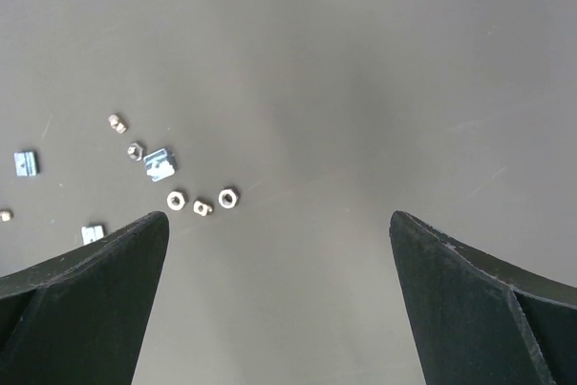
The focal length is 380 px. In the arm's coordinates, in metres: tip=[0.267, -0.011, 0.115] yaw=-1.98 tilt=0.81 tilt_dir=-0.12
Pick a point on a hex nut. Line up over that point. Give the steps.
Hex nut: pixel (202, 207)
Where the gripper would land: (324, 183)
Offset right in the picture ≈ -0.091 m
Offset up in the picture ≈ -0.022 m
Picture right, in the arm's axes = (cos(yaw), sin(yaw)) = (cos(-1.98), sin(-1.98)) = (-0.398, -0.917)
Picture up, in the arm's axes = (-sin(yaw), cos(yaw)) = (0.917, -0.398)
Move = offset right * picture right + offset up * picture up = -0.091 * (-0.398, -0.917) + (-0.022) * (0.917, -0.398) = (0.016, 0.092) m
Goal = tip + move = (0.267, -0.011) + (0.016, 0.092) = (0.283, 0.081) m
Distance to move = sqrt(0.016^2 + 0.092^2) = 0.093 m
Lined up before moving (within 0.02 m)? 0.093 >= 0.02, so no
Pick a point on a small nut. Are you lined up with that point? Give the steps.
Small nut: pixel (176, 199)
Where the gripper would land: (324, 183)
Offset right in the picture ≈ -0.112 m
Offset up in the picture ≈ -0.017 m
Picture right, in the arm's axes = (cos(yaw), sin(yaw)) = (cos(-1.98), sin(-1.98)) = (-0.398, -0.917)
Picture up, in the arm's axes = (-sin(yaw), cos(yaw)) = (0.917, -0.398)
Move = offset right * picture right + offset up * picture up = -0.112 * (-0.398, -0.917) + (-0.017) * (0.917, -0.398) = (0.029, 0.109) m
Goal = tip + move = (0.267, -0.011) + (0.029, 0.109) = (0.296, 0.098) m
Distance to move = sqrt(0.029^2 + 0.109^2) = 0.113 m
Lined up (within 0.02 m)? 0.113 >= 0.02, so no
